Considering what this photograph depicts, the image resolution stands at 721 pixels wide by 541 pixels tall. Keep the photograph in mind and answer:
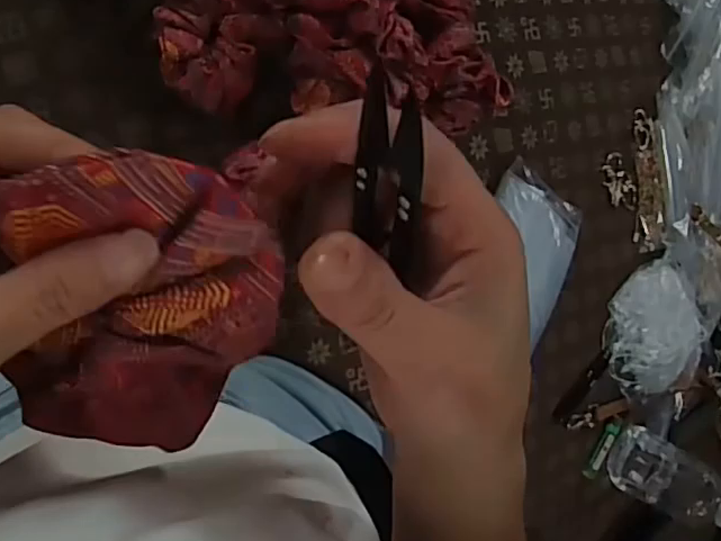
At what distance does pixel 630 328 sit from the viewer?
2.355ft

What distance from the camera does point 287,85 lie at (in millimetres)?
520

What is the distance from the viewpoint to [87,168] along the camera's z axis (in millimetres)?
156

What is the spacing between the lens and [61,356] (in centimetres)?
19.3

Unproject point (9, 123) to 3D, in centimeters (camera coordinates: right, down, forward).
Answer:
(-8.5, -4.0, 15.6)

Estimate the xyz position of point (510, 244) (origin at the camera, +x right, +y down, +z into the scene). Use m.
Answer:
(0.044, -0.009, 0.199)

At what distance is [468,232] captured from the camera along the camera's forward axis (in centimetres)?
19.7

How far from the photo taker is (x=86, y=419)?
0.206 metres

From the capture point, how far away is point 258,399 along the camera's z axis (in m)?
0.391

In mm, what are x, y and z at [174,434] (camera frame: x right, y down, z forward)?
(-61, 54, 217)

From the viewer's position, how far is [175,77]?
459 millimetres

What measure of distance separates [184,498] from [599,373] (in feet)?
1.982

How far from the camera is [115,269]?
0.548 feet
